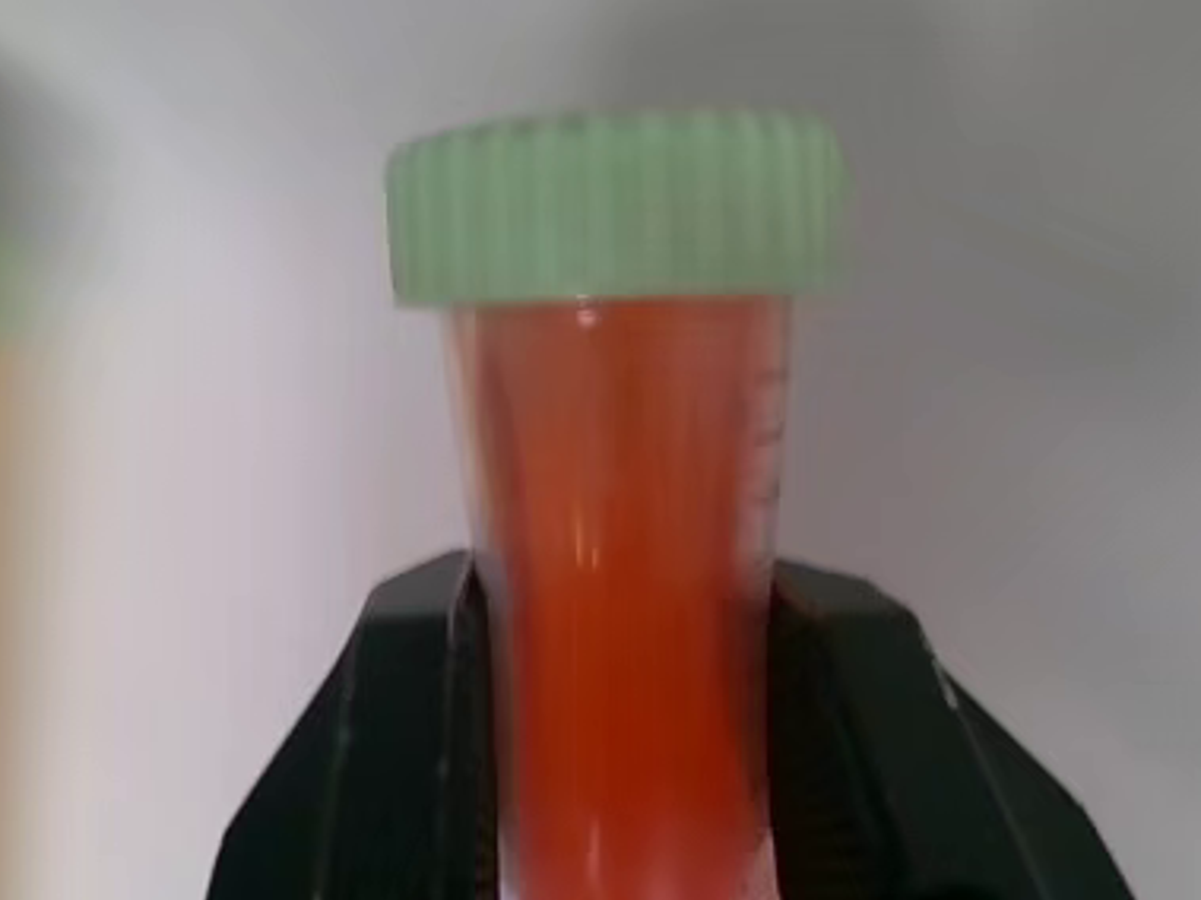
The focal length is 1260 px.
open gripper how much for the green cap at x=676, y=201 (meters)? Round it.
0.01 meters
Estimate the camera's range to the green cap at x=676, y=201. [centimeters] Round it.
8 centimeters
